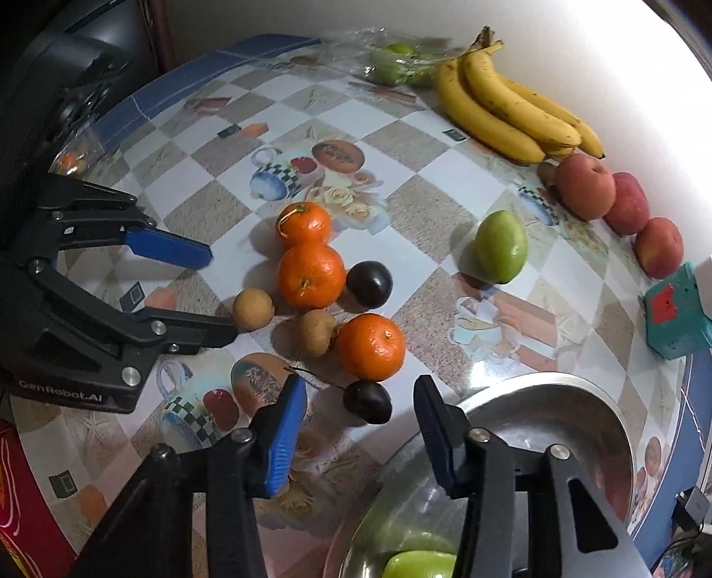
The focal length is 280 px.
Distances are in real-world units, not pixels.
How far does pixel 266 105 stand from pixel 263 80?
0.302 ft

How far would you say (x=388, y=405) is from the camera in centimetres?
13.4

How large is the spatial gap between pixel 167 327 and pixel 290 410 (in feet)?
0.200

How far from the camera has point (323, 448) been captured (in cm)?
14.1

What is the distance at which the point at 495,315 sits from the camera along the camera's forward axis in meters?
0.179

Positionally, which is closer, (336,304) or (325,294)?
(325,294)

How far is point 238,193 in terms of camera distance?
21.7cm

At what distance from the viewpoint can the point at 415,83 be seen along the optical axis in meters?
0.305

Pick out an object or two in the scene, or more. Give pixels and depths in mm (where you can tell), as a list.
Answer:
- bench (427, 196): 219 mm
- steel bowl (603, 435)
- dark plum (367, 401): 133 mm

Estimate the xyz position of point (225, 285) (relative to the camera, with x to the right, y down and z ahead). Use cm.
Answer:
(-9.0, -0.3, 18.1)

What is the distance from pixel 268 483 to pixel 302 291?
10.2cm

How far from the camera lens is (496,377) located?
0.530 ft

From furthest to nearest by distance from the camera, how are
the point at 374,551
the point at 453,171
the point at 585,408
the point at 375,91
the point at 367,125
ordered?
the point at 375,91 → the point at 367,125 → the point at 453,171 → the point at 585,408 → the point at 374,551

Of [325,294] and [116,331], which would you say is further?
[325,294]

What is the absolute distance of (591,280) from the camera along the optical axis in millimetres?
197

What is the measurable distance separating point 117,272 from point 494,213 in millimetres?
306

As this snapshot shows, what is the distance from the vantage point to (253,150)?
241 mm

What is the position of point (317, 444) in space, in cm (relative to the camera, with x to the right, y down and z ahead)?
(-2.2, 8.8, 14.2)
